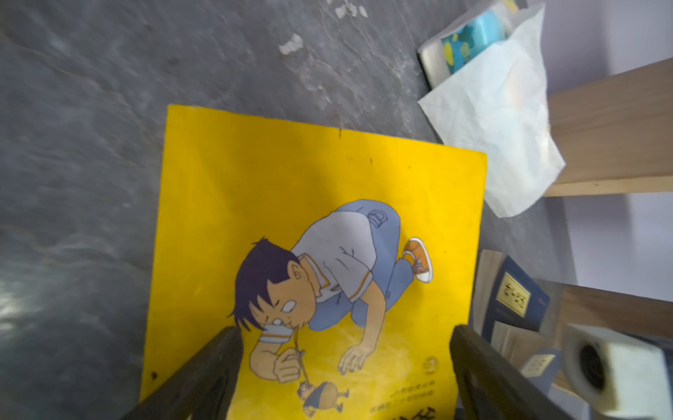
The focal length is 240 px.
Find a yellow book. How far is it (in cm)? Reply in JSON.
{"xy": [320, 182], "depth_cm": 9.6}
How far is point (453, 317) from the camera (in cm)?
12.5
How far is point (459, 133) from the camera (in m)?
0.194
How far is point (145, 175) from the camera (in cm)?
9.3
